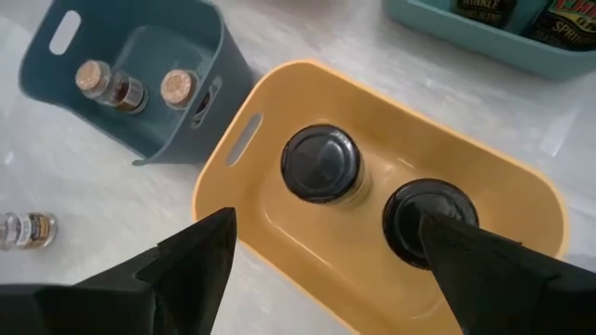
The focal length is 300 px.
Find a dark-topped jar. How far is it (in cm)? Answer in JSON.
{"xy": [326, 176], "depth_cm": 15.8}
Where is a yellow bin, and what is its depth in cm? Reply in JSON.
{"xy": [321, 242], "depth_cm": 25.5}
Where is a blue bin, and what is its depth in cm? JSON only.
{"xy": [152, 36], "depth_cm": 34.8}
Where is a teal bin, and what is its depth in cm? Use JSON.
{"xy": [560, 64], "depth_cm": 19.8}
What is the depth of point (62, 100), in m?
0.31
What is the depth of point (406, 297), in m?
0.23
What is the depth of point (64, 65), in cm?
31.4
